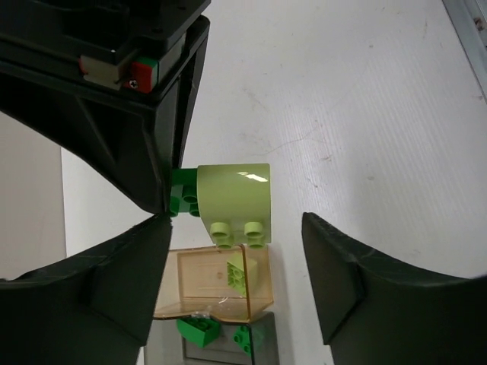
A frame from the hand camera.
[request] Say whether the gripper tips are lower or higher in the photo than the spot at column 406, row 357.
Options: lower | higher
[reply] higher
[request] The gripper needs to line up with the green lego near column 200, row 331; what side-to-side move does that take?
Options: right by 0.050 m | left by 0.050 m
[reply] left by 0.050 m
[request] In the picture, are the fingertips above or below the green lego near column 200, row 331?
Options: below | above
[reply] above
